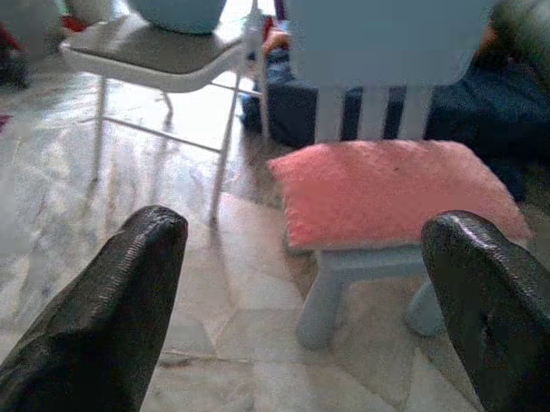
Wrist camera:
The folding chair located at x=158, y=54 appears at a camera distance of 85 centimeters.
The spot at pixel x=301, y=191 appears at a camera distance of 63 centimeters.
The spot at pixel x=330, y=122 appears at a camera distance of 73 centimeters.
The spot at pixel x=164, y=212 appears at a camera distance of 9 centimeters.
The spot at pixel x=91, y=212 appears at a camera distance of 105 centimeters.
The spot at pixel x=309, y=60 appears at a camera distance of 65 centimeters.
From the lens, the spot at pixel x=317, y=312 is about 75 centimeters away.
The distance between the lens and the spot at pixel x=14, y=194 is 110 centimeters.
